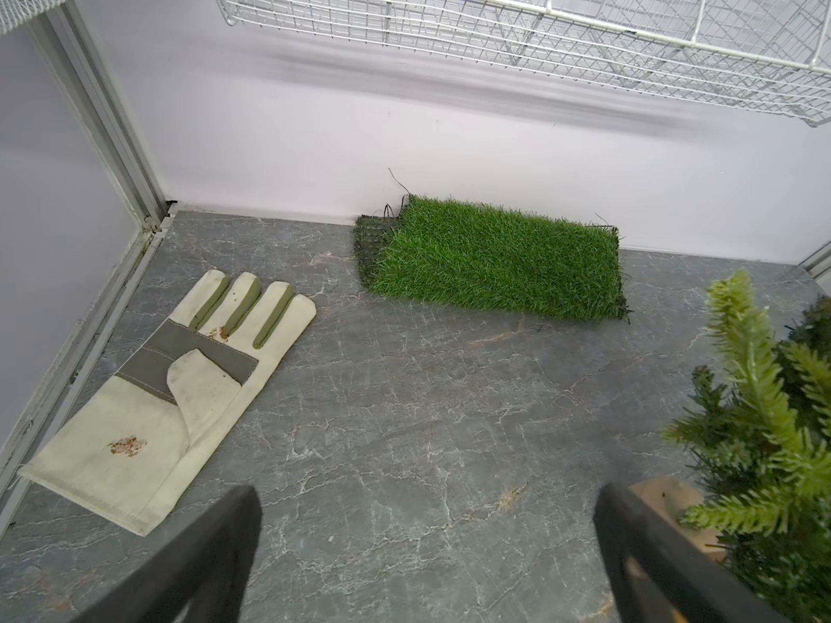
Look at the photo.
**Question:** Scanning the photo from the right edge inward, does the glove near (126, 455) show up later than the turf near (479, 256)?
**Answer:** Yes.

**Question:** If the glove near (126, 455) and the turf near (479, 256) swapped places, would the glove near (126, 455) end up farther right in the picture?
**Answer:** Yes.

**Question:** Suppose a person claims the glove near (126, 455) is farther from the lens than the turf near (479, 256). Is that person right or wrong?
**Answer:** Wrong.

